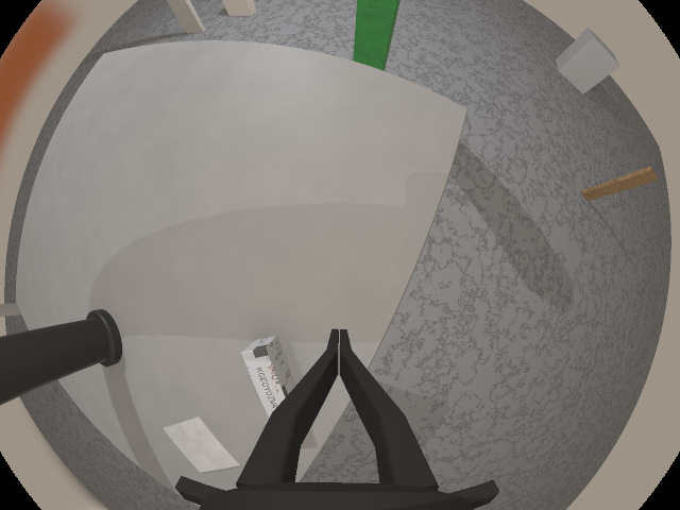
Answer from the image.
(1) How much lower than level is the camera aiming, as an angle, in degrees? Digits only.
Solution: 87
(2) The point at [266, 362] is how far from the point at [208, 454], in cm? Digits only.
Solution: 22.7
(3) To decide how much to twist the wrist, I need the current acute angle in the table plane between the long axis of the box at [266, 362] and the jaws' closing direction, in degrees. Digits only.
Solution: 73
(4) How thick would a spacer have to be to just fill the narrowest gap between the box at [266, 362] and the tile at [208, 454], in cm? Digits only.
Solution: 12.3
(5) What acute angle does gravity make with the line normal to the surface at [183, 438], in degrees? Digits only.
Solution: 0
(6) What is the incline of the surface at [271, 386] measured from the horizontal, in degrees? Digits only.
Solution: 0
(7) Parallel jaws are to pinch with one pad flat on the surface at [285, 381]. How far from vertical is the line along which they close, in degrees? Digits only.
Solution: 89
